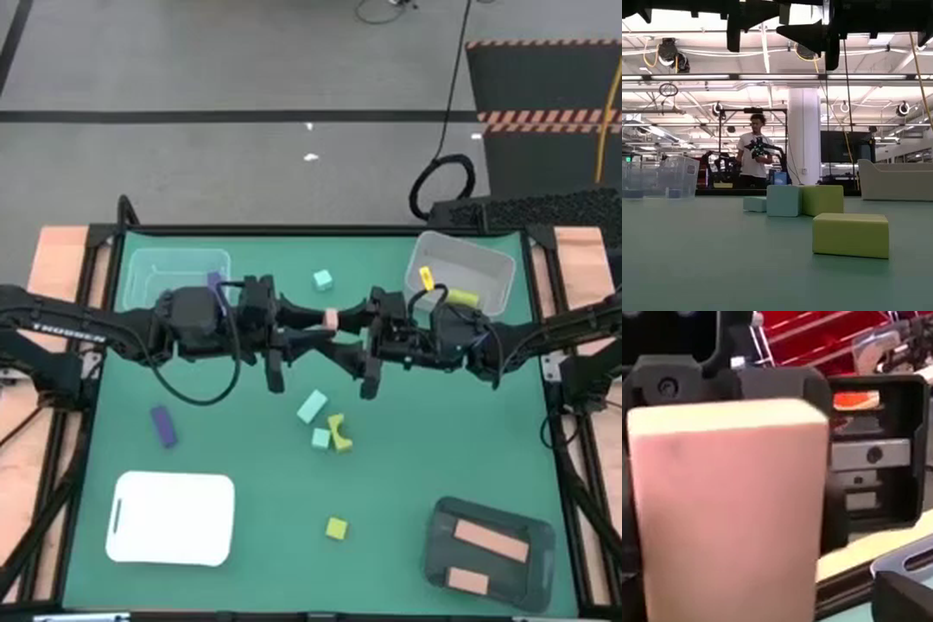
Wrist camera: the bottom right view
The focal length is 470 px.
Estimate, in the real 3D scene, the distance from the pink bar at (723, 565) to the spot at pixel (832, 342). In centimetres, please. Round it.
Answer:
430 centimetres
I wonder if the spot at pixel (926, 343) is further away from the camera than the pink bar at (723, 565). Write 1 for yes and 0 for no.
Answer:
1
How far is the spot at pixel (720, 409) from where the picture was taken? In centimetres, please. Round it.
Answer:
8 centimetres
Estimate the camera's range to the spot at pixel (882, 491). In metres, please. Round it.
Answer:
0.19 metres
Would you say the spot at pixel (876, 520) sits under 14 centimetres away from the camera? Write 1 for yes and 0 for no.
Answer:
0
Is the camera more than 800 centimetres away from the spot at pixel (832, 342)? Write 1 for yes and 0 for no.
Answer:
0
